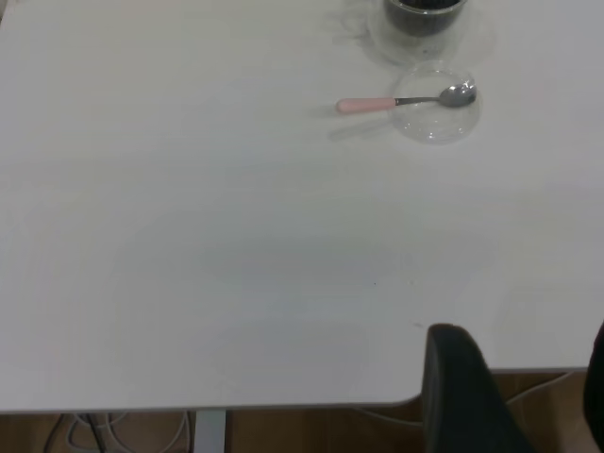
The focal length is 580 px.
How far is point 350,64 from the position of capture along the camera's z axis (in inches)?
23.05

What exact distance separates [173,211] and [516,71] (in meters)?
0.363

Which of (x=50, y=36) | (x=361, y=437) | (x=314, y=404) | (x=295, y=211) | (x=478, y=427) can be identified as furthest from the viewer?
(x=361, y=437)

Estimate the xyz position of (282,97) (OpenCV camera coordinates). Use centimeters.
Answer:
(-2.5, -13.4, 56.9)

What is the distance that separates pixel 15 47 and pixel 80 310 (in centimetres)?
30.1

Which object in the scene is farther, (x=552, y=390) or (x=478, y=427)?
(x=552, y=390)

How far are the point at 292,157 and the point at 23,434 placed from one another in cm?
101.9

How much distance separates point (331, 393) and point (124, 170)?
27.5 centimetres

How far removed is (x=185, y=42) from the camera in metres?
0.599

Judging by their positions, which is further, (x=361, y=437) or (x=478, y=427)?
(x=361, y=437)

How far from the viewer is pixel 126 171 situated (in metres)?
0.535

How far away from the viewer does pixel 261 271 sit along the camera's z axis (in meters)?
0.493

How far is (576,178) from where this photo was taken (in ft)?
1.731

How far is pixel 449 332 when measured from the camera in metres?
0.118

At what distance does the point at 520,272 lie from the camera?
0.491 meters

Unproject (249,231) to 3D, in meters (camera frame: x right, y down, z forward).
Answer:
(-0.052, -0.001, 0.509)

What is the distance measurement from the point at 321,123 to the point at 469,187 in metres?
0.151

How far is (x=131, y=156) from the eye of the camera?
54.2cm

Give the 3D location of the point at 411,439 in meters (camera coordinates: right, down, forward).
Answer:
(0.207, 0.416, 1.172)

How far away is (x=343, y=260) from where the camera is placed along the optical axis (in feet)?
1.631

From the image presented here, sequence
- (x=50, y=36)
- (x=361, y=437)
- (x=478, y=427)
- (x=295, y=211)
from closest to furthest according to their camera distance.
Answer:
(x=478, y=427), (x=295, y=211), (x=50, y=36), (x=361, y=437)

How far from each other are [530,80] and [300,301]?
320 mm

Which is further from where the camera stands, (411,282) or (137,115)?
(137,115)
